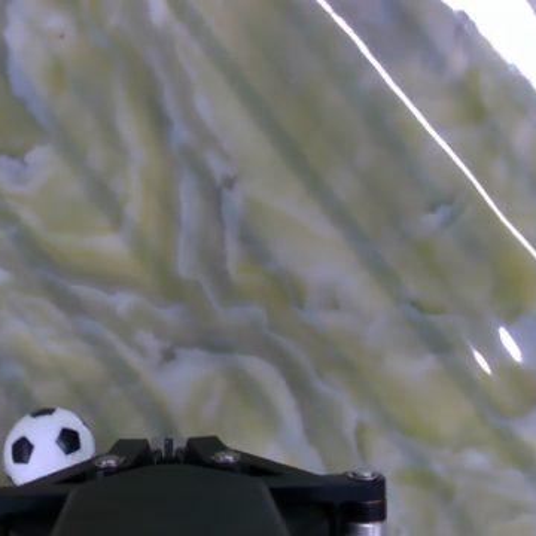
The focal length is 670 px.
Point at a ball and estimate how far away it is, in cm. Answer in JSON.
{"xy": [49, 444], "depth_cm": 25.6}
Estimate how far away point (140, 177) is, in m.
0.297
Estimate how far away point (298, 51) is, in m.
0.305
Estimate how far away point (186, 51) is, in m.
0.302
